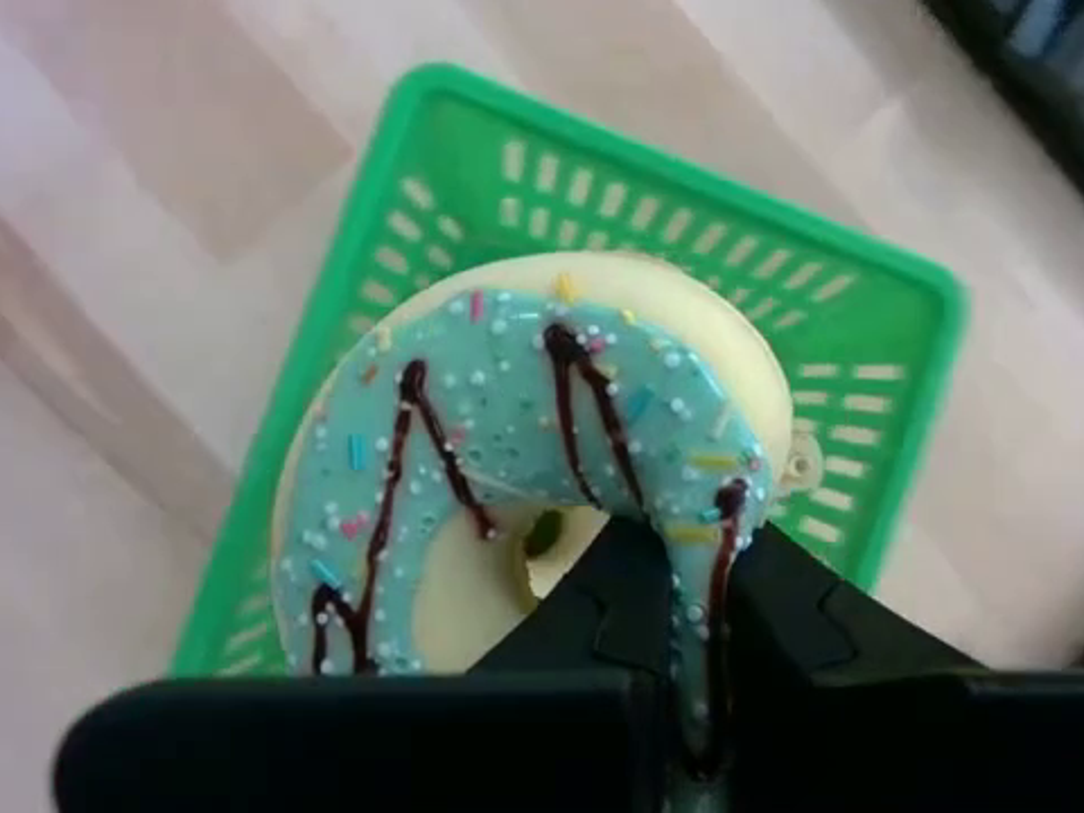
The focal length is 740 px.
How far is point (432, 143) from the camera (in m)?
0.131
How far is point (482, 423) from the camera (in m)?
0.087
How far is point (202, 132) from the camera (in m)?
0.178
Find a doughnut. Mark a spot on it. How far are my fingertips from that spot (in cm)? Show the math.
Where the fingertips would meet: at (694, 526), depth ≈ 10.9 cm
Doughnut: at (561, 396), depth ≈ 8.5 cm
Ahead = object depth - fingertip depth = 8.5 - 10.9 = -2.4 cm
Right of the fingertips ≈ -1.8 cm
Down from the fingertips ≈ -1.9 cm
Distance = √(ahead² + right² + down²) = √((-2.4)² + (-1.8)² + (-1.9)²) = 3.6 cm
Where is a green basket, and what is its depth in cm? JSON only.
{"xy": [495, 179], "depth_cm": 13.7}
